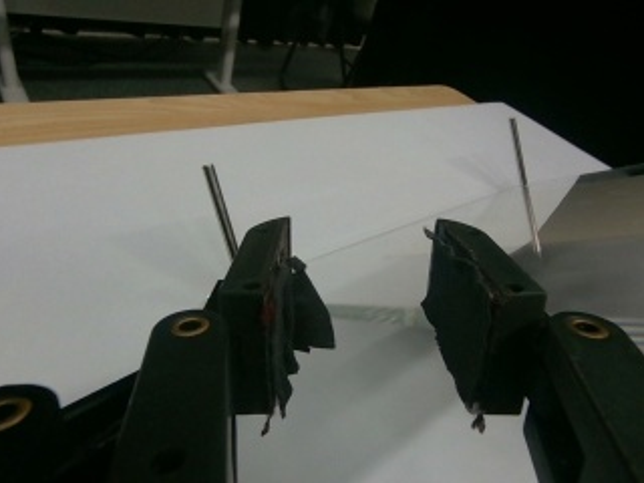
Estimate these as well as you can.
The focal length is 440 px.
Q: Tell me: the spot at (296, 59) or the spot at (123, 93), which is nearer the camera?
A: The spot at (123, 93).
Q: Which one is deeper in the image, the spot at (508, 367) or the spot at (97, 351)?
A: The spot at (97, 351).
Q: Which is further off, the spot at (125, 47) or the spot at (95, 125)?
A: The spot at (125, 47).
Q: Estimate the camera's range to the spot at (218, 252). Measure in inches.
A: Around 10 inches.
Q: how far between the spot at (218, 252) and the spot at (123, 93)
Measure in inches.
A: Around 64 inches.
